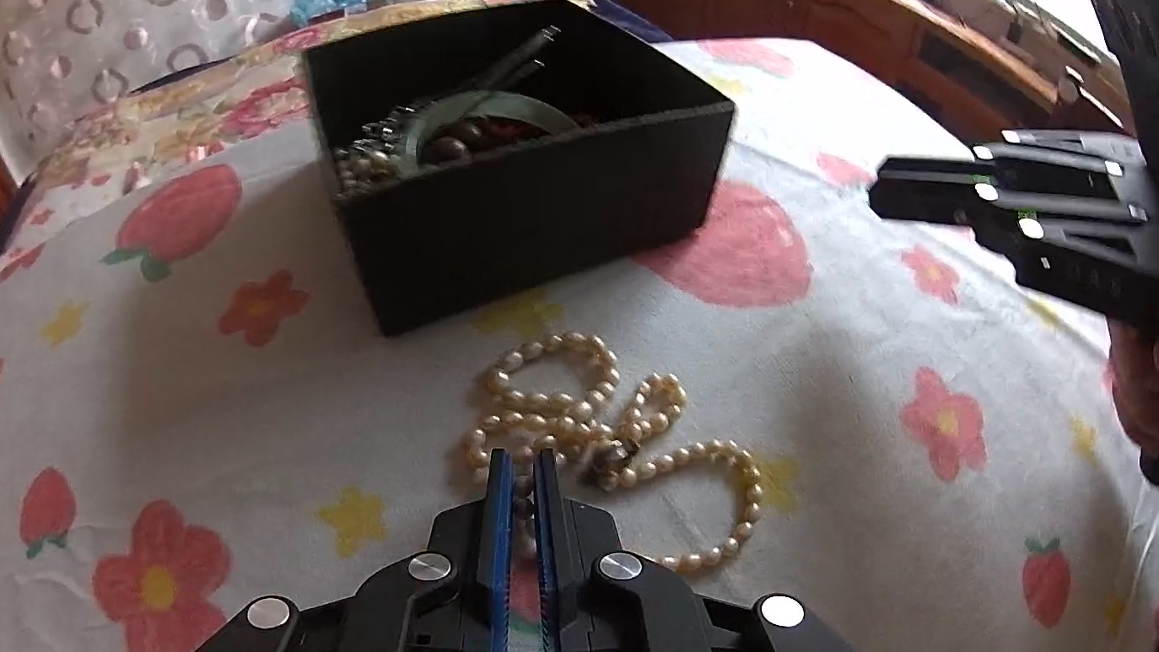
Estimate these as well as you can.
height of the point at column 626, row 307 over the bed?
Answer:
0.0 centimeters
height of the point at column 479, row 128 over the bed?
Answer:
2.8 centimeters
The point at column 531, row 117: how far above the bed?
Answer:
2.9 centimeters
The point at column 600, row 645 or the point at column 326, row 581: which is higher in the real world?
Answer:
the point at column 600, row 645
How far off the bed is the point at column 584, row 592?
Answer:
4.5 centimeters
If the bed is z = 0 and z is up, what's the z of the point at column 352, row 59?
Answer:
4.7 centimeters
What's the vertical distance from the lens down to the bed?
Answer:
12.9 centimeters
